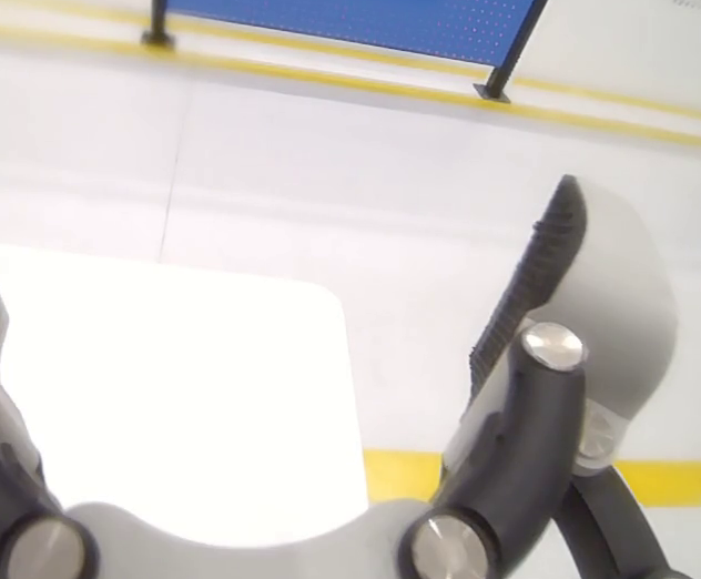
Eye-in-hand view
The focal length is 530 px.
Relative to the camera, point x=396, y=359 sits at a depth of 1.28 m.
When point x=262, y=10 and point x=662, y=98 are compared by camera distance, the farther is point x=662, y=98.
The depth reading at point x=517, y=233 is 1.70 m.
